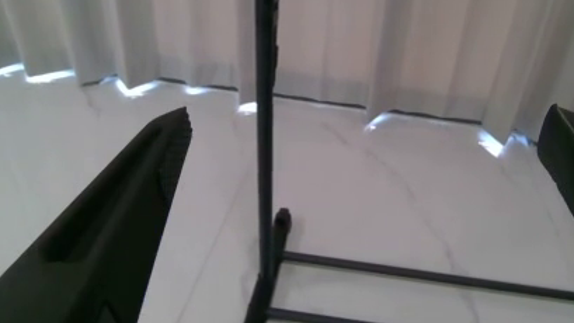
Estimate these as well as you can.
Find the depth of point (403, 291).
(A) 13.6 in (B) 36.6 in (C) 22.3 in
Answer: B
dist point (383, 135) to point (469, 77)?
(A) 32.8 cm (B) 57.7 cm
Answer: A
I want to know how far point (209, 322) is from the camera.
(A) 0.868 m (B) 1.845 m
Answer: A
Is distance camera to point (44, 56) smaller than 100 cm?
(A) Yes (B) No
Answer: B
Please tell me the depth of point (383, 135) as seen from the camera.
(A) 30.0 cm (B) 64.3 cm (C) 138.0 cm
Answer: C
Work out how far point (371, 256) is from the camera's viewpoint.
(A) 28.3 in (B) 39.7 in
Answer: B
